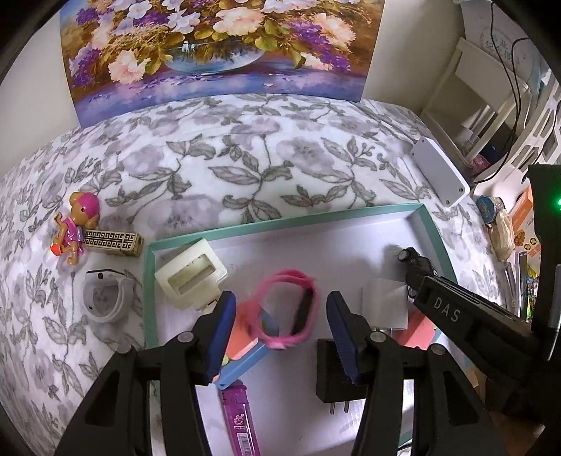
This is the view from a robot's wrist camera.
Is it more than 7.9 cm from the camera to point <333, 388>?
Yes

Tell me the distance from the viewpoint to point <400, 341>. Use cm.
Approx. 15.2 cm

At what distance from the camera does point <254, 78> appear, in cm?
Approx. 29.2 cm

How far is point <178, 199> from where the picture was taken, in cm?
Approx. 20.7 cm

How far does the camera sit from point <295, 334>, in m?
Approx. 0.162 m

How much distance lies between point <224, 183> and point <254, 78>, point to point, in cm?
Approx. 22.7 cm

